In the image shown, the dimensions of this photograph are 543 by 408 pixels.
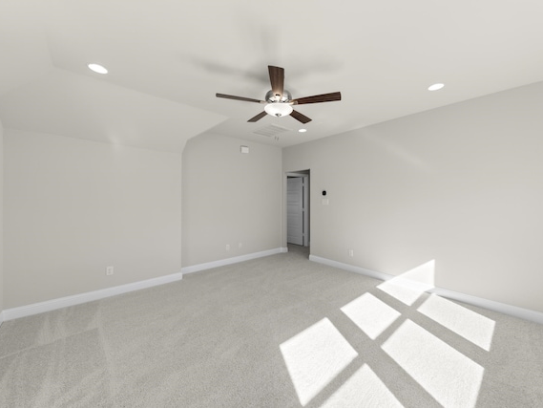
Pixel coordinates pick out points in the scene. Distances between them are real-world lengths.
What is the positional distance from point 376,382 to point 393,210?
8.66ft

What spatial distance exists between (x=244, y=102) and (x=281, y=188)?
9.77 feet

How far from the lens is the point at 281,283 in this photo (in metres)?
3.62

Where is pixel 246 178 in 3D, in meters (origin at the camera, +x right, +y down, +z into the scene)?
(-0.54, -0.57, 4.99)

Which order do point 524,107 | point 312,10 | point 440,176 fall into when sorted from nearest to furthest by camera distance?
point 312,10, point 524,107, point 440,176

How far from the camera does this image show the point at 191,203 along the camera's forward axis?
4238 millimetres

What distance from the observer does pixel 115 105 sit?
2736 millimetres

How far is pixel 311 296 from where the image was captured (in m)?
3.11

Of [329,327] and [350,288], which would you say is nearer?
[329,327]

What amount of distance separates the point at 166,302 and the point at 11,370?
135cm

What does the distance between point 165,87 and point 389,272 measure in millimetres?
4165

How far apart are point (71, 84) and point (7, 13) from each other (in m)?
0.95

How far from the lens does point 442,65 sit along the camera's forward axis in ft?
6.90

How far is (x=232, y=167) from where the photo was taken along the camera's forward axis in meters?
4.75

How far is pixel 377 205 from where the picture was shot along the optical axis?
12.6 ft

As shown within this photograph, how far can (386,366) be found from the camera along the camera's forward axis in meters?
1.78

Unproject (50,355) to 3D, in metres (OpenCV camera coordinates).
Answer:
(-1.92, 1.32, 2.00)

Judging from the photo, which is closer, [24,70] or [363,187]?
[24,70]

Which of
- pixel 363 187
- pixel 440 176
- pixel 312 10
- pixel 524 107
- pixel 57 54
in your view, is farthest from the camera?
pixel 363 187

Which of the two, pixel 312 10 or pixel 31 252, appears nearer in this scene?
pixel 312 10

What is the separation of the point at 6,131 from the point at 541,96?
5.98 meters

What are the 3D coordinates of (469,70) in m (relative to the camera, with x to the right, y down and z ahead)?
(1.98, -1.33, 2.17)

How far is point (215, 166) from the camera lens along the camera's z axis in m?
4.51
